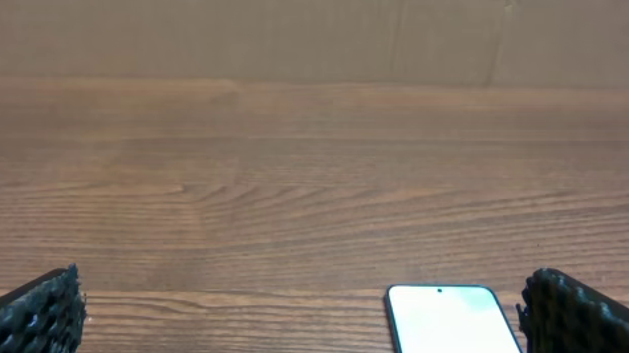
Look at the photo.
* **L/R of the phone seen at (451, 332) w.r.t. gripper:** right
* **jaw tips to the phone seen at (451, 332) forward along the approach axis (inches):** 4.7
